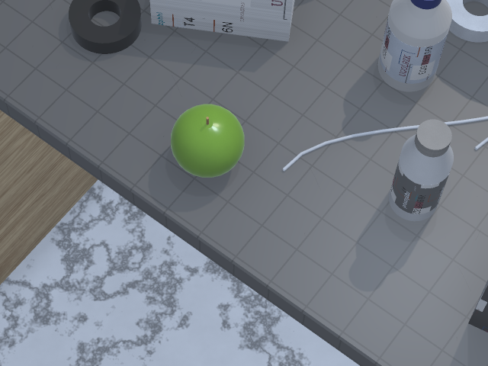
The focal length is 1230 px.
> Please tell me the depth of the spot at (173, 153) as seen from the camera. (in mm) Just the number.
1138
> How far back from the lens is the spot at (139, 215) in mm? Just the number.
2007
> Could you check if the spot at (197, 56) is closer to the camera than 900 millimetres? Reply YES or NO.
NO
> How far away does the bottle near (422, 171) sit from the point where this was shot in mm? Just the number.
1068
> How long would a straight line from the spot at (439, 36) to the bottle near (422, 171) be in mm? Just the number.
144
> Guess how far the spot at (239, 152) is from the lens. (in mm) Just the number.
1131
